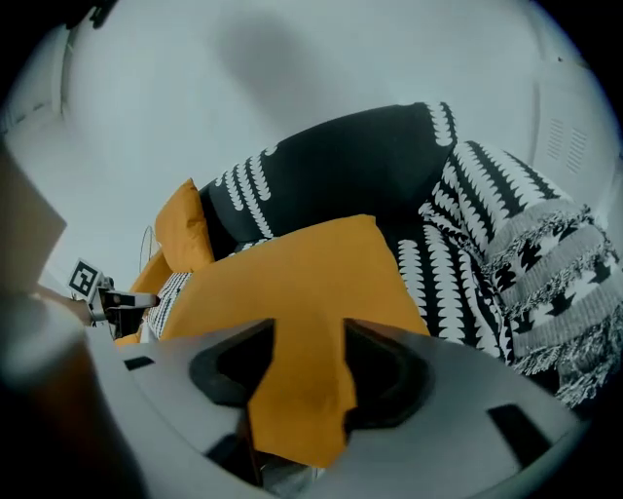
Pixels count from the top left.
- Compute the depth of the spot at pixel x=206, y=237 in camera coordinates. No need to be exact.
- 20 inches
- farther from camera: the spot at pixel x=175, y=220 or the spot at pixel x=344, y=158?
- the spot at pixel x=175, y=220
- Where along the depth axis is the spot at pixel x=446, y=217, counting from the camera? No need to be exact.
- 12 inches
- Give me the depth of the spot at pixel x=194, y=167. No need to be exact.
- 20 inches
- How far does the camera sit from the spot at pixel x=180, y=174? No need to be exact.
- 22 inches
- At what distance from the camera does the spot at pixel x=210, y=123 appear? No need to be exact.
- 15 inches
